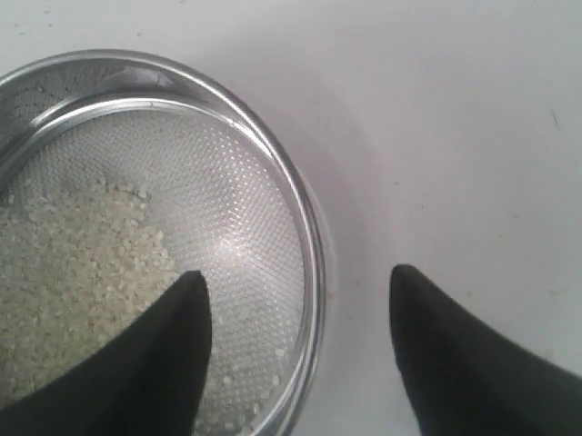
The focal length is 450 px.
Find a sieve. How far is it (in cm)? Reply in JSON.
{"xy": [125, 117], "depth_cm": 23.1}
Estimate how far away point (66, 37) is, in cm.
25.3
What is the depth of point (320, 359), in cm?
19.8
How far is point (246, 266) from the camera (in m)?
0.21
